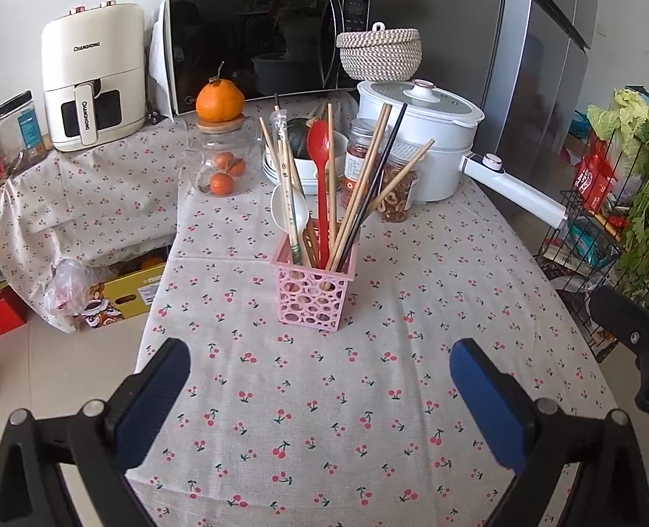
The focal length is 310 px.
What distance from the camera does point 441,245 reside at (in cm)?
46.5

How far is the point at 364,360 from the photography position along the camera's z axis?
0.321 meters

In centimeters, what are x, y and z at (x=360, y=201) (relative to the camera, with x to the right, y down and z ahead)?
(3.3, -5.7, 28.1)

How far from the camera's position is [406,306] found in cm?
37.8

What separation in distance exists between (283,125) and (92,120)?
1.363 ft

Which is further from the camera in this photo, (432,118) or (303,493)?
(432,118)

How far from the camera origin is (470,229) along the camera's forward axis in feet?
1.646

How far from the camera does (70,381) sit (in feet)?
1.666

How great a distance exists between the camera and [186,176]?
0.552 metres

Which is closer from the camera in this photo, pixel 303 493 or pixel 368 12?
pixel 303 493

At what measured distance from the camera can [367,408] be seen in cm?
28.1

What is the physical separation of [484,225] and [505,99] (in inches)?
12.63

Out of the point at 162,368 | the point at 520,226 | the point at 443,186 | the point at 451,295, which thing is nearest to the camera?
the point at 162,368

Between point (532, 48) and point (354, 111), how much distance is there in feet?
1.658

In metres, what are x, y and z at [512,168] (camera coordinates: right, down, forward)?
(0.550, -0.271, 0.754)

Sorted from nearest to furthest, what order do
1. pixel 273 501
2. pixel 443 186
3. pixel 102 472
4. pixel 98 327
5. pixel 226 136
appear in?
1. pixel 102 472
2. pixel 273 501
3. pixel 226 136
4. pixel 443 186
5. pixel 98 327

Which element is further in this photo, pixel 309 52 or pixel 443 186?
pixel 309 52

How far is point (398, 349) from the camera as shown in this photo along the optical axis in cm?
33.3

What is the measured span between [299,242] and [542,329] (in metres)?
0.354

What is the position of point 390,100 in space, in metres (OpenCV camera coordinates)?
(0.102, -0.248, 0.420)

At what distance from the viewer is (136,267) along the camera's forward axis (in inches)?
25.27

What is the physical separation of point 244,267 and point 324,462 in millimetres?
261

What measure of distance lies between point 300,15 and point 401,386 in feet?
2.185
